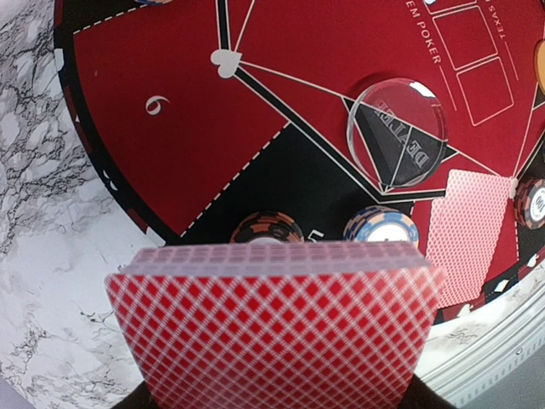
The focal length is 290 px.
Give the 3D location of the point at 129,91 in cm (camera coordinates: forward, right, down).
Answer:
(13.3, -8.1, -6.5)

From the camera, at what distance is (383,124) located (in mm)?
142

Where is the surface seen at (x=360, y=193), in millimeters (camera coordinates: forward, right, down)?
(158, 47, -9)

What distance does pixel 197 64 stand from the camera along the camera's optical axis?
0.132 metres

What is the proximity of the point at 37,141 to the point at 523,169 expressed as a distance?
13.39 inches

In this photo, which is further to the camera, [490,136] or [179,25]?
[490,136]

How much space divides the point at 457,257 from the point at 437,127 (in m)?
0.094

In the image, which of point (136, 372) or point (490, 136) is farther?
point (136, 372)

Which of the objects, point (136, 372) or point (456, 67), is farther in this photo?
point (136, 372)

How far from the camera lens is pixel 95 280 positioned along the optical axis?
16.9cm

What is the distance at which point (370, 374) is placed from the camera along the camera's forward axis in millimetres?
53

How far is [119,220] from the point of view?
0.513ft

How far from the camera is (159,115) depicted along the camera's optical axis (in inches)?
5.47

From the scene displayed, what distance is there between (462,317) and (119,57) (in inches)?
12.10

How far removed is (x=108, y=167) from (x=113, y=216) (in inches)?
1.19

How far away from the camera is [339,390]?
55 millimetres

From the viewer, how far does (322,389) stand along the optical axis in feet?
0.179
